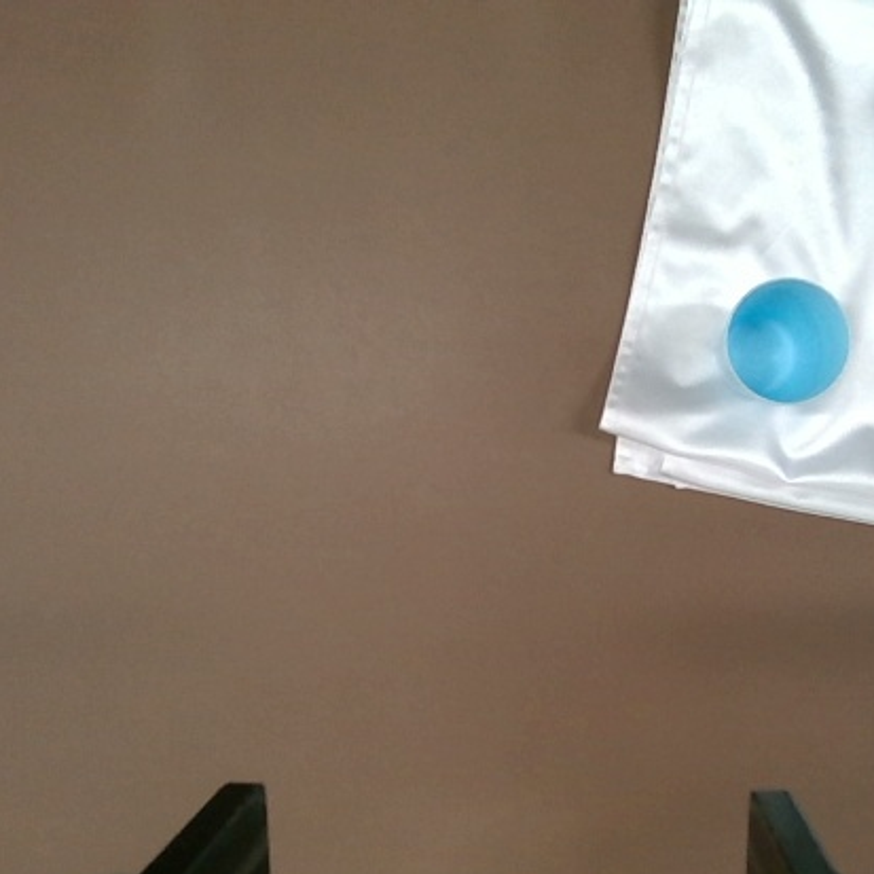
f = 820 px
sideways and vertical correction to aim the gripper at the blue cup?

14.9 centimetres to the right / 13.8 centimetres up

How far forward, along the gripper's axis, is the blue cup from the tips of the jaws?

about 34.4 centimetres

